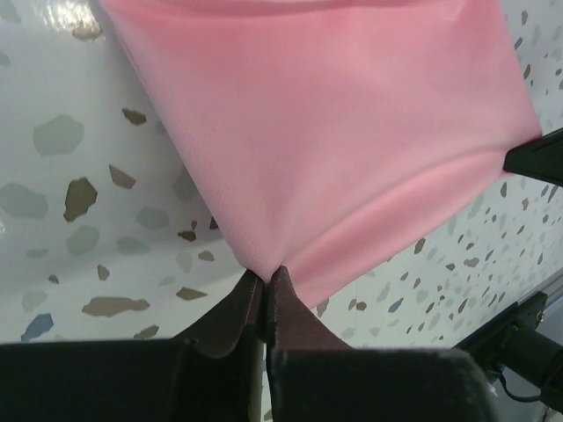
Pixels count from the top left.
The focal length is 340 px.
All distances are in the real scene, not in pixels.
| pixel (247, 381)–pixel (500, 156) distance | 0.237 m |
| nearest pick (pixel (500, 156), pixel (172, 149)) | Pixel (172, 149) |
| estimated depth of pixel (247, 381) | 0.064 m |
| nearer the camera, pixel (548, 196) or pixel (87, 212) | Pixel (87, 212) |
